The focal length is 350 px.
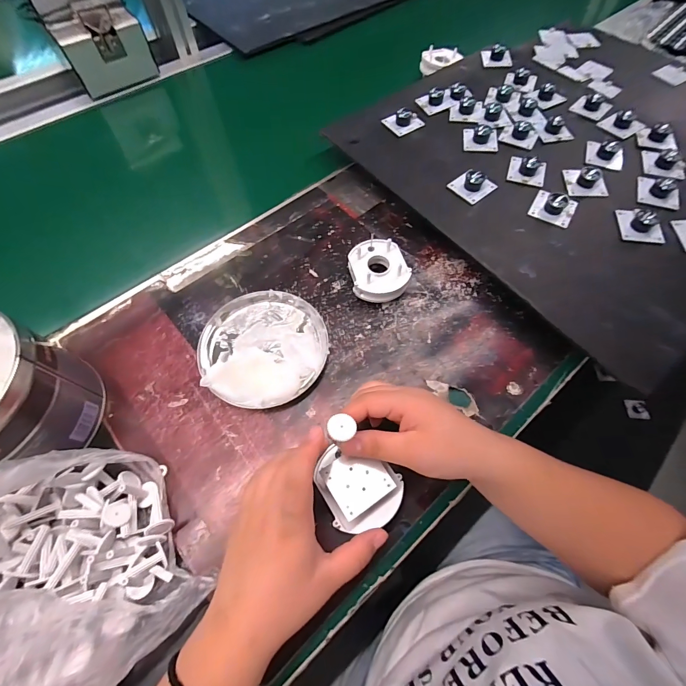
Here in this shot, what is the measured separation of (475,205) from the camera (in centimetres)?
40.7

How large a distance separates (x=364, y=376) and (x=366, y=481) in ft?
0.359

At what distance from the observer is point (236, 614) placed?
0.214 metres

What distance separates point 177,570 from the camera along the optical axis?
10.60 inches

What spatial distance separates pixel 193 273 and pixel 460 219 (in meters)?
0.318

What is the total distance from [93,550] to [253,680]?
155mm

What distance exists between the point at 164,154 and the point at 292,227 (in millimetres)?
518

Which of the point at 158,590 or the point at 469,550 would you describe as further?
the point at 469,550

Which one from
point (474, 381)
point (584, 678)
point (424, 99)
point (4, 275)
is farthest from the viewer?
point (4, 275)

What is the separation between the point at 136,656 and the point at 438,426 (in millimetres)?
257

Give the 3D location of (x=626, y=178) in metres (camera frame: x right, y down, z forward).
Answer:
(0.346, -0.201, 0.422)

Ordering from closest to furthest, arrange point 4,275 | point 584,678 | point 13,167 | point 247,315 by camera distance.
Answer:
point 584,678
point 247,315
point 13,167
point 4,275

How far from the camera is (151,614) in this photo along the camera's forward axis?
24.4cm

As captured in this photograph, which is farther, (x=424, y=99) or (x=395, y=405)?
(x=424, y=99)

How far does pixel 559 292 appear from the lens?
0.355m

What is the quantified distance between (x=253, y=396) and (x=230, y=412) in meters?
0.029

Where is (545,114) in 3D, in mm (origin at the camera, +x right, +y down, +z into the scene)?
(277, -314, 474)

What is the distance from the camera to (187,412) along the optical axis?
1.090 ft

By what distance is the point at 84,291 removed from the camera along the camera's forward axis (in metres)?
0.809

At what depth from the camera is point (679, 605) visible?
209 mm

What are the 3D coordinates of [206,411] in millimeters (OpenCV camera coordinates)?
(-131, 66, 332)

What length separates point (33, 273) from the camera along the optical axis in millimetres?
726

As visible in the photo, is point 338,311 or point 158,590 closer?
point 158,590
